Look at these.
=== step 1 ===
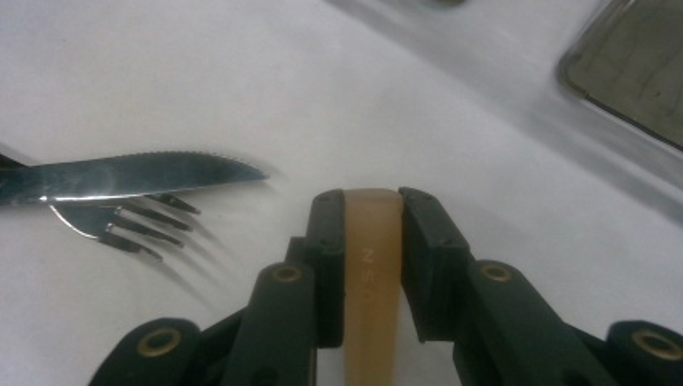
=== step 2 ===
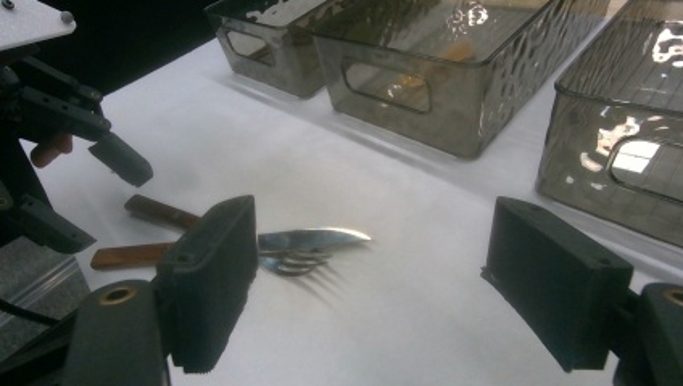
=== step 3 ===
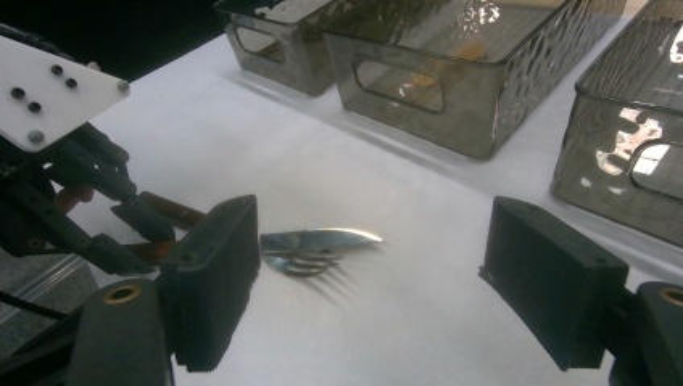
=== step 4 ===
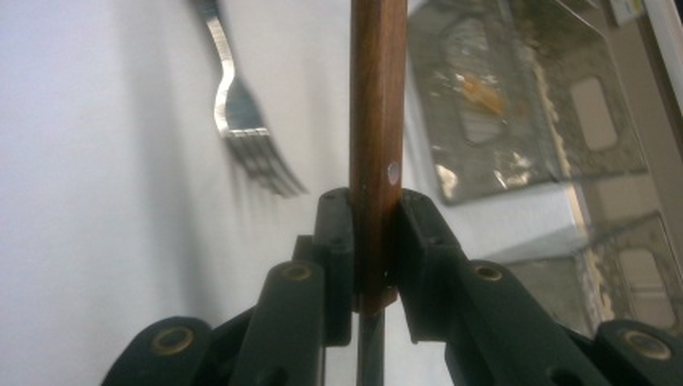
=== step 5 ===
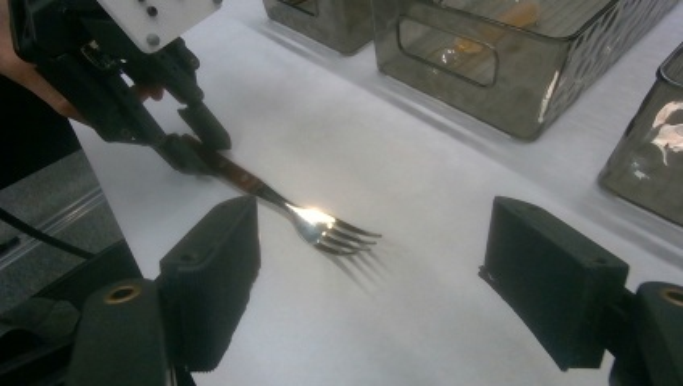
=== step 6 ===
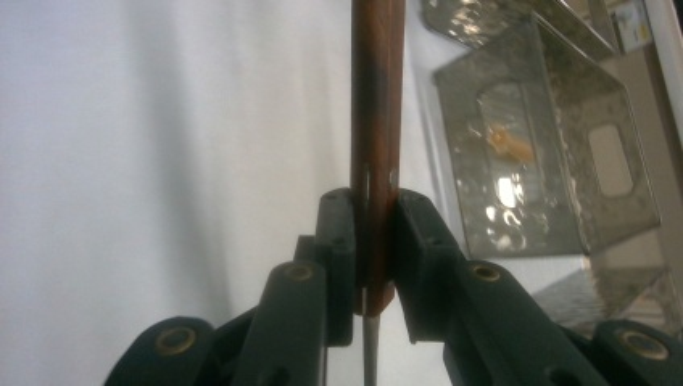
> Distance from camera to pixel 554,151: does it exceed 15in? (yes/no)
no
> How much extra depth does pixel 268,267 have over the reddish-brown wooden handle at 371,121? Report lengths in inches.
3
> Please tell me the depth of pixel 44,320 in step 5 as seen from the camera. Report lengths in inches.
12
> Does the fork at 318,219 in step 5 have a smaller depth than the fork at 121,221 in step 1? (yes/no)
no
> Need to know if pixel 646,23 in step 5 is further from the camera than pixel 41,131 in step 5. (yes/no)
no
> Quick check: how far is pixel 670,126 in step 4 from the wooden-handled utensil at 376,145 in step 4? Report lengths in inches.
66
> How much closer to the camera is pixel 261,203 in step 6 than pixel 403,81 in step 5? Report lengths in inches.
5
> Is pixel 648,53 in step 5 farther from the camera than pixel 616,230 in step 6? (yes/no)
no
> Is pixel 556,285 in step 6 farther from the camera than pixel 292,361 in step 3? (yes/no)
yes
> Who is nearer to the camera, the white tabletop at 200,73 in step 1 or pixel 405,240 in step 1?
pixel 405,240 in step 1
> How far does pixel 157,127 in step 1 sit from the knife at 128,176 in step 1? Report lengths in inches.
1
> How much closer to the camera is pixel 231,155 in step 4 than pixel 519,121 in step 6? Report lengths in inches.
2
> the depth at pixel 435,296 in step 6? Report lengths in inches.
3
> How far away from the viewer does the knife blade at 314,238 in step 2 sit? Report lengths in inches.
9
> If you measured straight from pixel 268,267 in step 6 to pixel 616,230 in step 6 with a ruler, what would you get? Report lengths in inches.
14
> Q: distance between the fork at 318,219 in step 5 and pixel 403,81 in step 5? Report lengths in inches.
6
